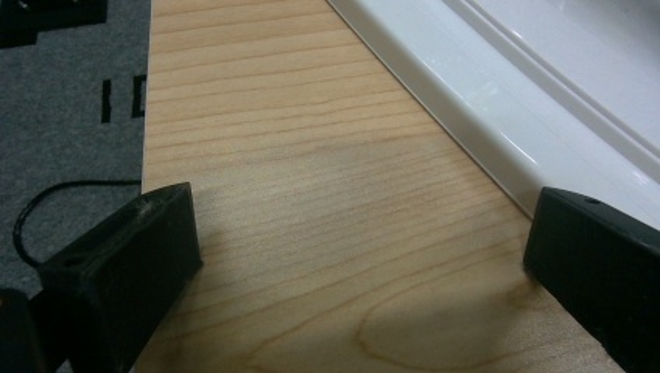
Prompt: Depth to the surface at (617, 123), please. In centimeters, please. Roughly is fine. Answer in JSON.
Response: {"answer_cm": 12}

Prompt: Any idea how far the surface at (410, 135) is from the surface at (450, 258) in centimeters? Roughly is fine. Answer in JSON.
Response: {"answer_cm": 4}

Prompt: distance from camera to the surface at (285, 319) in centimeters? Roughly is fine. Answer in JSON.
Response: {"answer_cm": 9}

Prompt: Okay, the surface at (198, 52) versus the surface at (450, 258): which one's closer to the camera? Answer in JSON.
Response: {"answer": "surface at (450, 258)"}

Prompt: Looking at this photo, what's the depth of the surface at (500, 209) in centimeters? Roughly is fine. Answer in JSON.
Response: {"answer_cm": 11}

